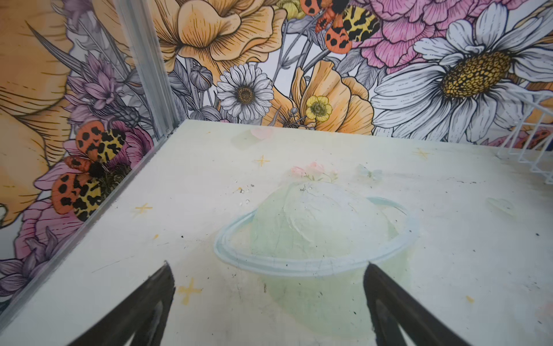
Q1. I need to know which of the spot at pixel 282,319 and the spot at pixel 111,36 is farther from the camera.
A1. the spot at pixel 111,36

Q2. How far does the camera sit from the spot at pixel 420,201? Report lengths in centimetres.
A2. 30.3 cm

Q3. How far away does the spot at pixel 331,148 sit from the point where this was shot? Report lengths in centimetres.
A3. 40.0 cm

Q4. At what distance from the camera does the spot at pixel 60,214 appear? Report lengths in centimetres.
A4. 27.1 cm

Q5. Would you say the spot at pixel 439,306 lies more than 40 cm from where the camera is? Write 1 for yes and 0 for no.
A5. 0

